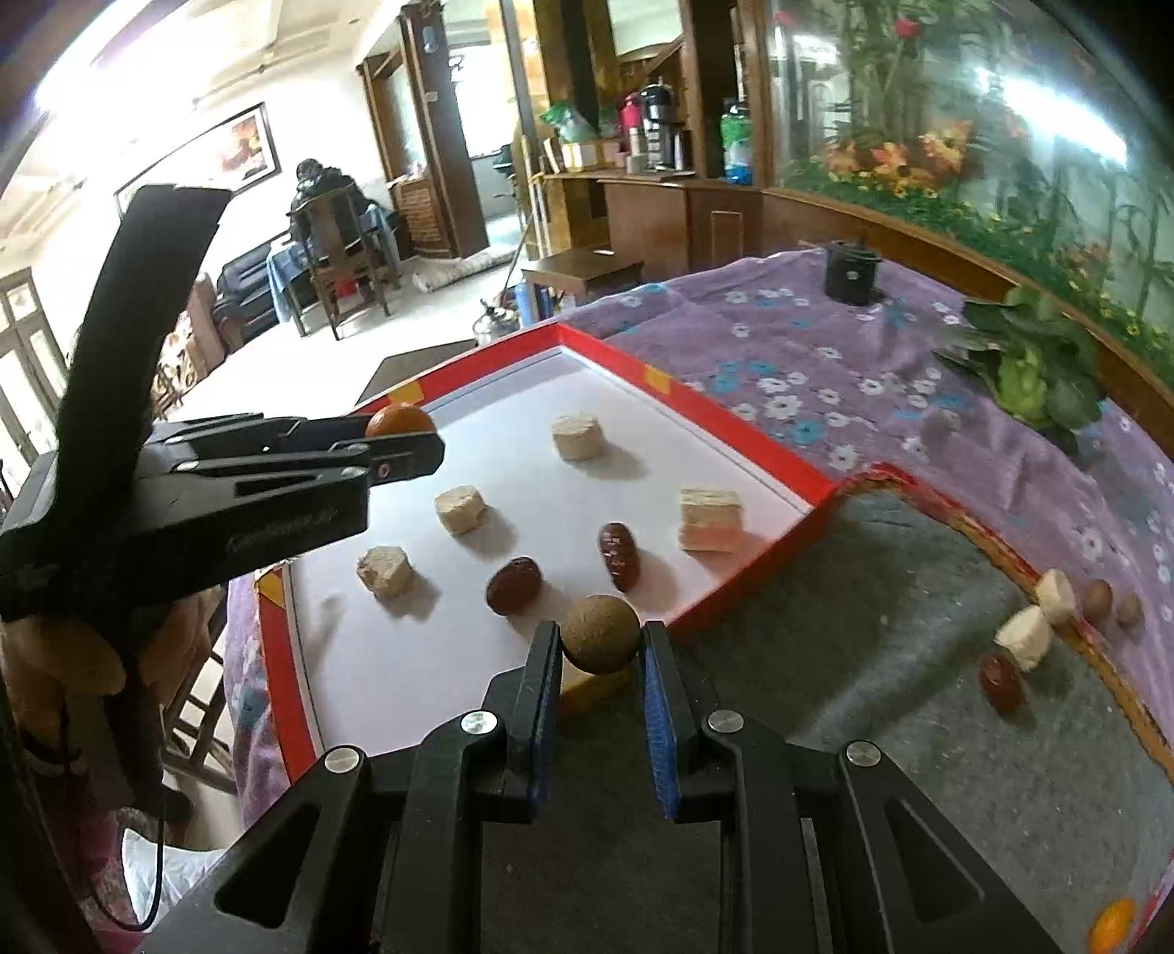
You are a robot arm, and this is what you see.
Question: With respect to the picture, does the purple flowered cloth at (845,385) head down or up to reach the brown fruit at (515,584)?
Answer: down

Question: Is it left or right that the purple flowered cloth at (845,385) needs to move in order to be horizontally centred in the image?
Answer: left

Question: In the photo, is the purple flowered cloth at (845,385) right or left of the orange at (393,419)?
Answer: right

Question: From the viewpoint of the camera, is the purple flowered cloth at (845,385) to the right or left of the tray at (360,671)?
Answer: right

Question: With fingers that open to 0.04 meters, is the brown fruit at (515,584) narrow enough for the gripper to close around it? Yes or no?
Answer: yes

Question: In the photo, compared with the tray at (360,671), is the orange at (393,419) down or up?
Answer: up

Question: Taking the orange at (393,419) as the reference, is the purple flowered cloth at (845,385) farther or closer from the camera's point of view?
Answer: farther

